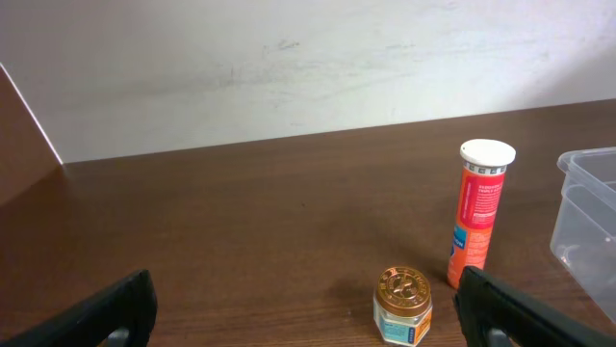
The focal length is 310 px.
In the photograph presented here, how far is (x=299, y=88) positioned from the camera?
0.597 metres

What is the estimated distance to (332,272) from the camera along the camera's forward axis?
0.317m

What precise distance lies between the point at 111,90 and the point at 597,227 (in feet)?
2.421

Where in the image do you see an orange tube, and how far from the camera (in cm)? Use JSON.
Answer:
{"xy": [480, 217], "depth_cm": 23.3}

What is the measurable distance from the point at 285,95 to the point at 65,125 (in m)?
0.463

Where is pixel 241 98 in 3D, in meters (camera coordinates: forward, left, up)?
(0.609, 0.134, 0.148)

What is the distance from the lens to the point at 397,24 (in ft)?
1.772

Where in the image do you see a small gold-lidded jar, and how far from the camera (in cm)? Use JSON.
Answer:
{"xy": [402, 307], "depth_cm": 21.5}

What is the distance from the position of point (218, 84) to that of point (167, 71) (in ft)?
0.312

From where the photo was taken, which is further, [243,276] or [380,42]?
[380,42]

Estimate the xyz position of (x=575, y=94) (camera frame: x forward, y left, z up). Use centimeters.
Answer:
(59.2, -50.9, 15.3)

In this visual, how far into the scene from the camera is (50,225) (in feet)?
1.531

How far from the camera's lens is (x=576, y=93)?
0.591 meters

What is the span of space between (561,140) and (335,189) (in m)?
0.370

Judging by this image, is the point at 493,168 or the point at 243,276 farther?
the point at 243,276

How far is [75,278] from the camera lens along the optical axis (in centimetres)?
35.8

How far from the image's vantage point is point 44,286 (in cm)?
35.2

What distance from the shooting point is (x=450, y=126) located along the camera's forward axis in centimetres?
58.3

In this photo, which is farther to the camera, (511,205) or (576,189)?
(511,205)
